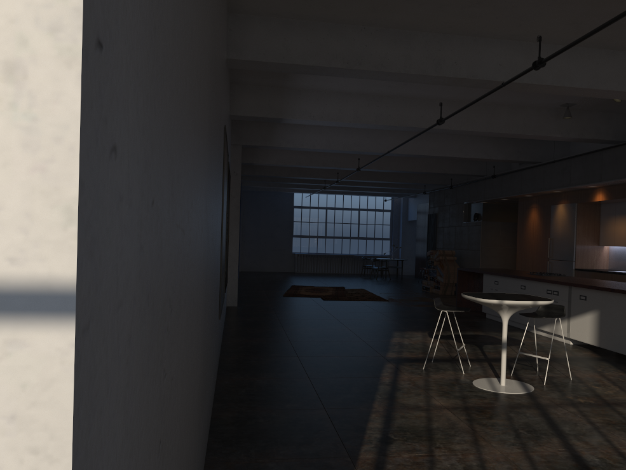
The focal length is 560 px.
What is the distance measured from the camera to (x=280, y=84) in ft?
30.1

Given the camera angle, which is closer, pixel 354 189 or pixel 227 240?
pixel 227 240

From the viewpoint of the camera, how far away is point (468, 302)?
41.1 ft

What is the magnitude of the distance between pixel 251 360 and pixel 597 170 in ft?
25.0

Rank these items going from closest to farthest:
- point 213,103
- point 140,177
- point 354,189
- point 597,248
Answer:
point 140,177
point 213,103
point 597,248
point 354,189

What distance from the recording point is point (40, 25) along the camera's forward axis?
59 cm

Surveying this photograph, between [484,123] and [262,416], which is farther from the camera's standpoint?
[484,123]

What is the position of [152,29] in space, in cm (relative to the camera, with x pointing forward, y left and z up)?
(107, 30, 38)

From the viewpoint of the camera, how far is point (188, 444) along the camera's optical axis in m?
2.22

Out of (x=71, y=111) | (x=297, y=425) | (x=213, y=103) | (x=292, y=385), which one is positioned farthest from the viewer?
(x=292, y=385)

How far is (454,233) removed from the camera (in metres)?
17.3

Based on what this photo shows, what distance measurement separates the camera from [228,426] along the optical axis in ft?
14.4

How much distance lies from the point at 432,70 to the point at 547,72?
4.84ft

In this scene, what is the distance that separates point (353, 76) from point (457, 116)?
11.6ft

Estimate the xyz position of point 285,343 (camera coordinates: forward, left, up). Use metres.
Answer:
(8.01, 0.39, -1.54)

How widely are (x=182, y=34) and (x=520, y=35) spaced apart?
19.9ft

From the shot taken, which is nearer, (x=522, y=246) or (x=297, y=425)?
(x=297, y=425)

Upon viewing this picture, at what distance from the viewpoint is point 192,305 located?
2.26m

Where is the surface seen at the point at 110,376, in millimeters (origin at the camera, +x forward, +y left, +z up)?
(775, 276, -194)

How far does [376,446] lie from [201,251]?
7.20ft

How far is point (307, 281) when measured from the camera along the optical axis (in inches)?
790

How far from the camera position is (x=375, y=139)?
12.5 m

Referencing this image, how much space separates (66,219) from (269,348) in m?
7.19
